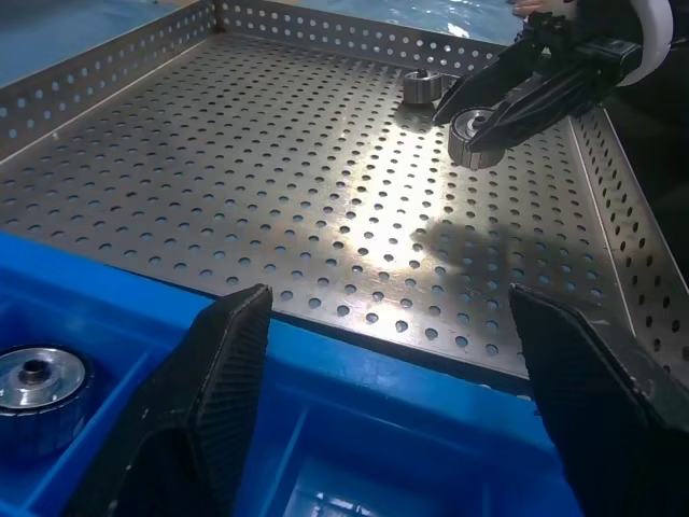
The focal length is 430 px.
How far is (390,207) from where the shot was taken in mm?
287

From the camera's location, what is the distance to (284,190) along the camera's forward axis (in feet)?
0.955

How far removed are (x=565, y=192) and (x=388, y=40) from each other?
284 millimetres

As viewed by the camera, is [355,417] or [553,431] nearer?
[553,431]

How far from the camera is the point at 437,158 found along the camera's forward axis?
0.341 m

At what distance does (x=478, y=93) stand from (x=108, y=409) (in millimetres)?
281

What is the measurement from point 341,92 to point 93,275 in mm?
335

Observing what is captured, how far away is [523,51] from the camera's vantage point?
25.8cm

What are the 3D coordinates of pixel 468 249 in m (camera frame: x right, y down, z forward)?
(0.076, -0.008, 0.263)

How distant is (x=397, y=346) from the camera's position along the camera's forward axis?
0.652 feet

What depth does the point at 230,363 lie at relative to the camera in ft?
0.245

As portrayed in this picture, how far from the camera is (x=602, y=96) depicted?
9.40 inches

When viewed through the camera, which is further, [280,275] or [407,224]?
[407,224]

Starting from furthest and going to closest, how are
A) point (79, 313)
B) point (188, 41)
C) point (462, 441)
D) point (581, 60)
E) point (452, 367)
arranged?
point (188, 41) > point (581, 60) > point (452, 367) > point (79, 313) > point (462, 441)

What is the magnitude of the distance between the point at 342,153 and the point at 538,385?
0.892ft

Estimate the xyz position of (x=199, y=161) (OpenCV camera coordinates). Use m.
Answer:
(-0.108, -0.075, 0.310)

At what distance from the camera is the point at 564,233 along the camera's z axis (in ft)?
0.937
